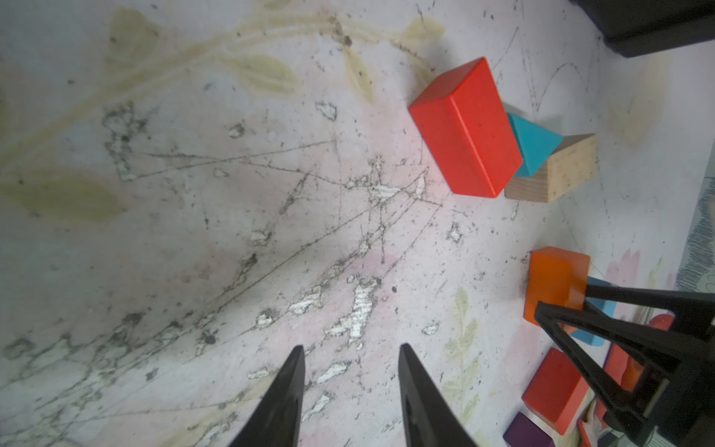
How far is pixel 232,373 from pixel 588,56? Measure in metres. Approximately 0.329 m.
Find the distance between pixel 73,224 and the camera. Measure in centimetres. Estimated at 8.4 cm.
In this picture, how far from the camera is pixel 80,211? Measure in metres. It's roughly 0.084 m from the lens.
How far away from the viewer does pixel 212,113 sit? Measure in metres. Close to 0.096 m.
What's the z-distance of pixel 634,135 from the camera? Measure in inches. Its depth is about 10.7 in.
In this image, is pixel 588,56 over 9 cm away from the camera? yes
